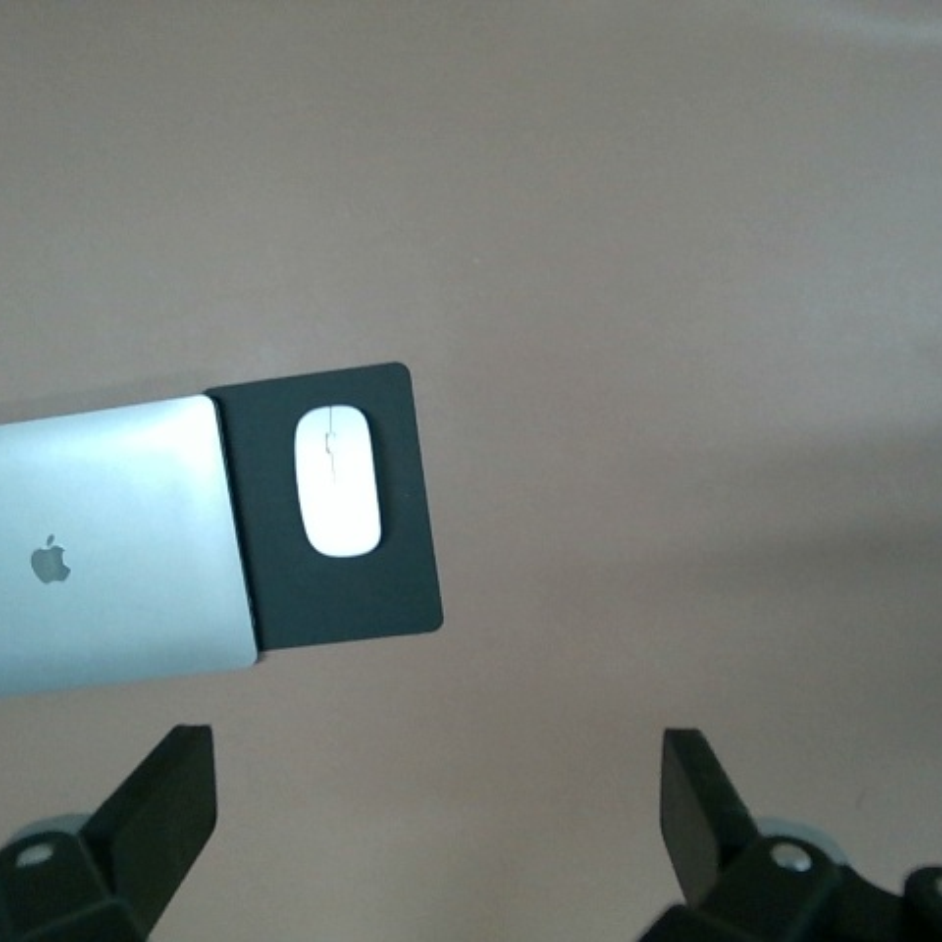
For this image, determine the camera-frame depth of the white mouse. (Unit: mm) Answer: About 574 mm.
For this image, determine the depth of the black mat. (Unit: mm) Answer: About 585 mm.
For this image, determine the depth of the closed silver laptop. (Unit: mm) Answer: About 589 mm.
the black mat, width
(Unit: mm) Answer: About 147 mm.
